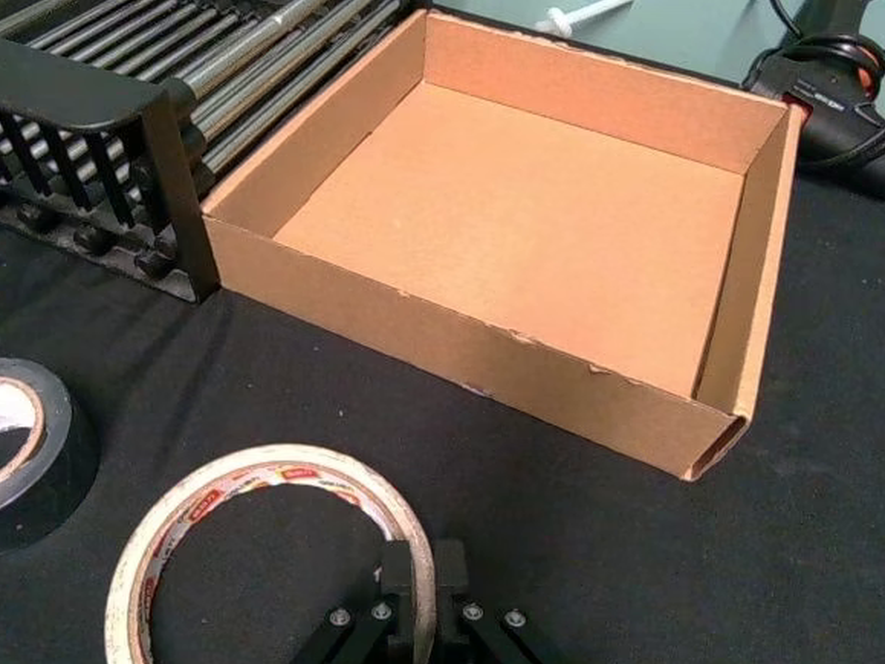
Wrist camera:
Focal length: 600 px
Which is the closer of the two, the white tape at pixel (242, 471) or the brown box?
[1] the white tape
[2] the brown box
1
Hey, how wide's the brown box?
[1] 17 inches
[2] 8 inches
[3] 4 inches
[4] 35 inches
2
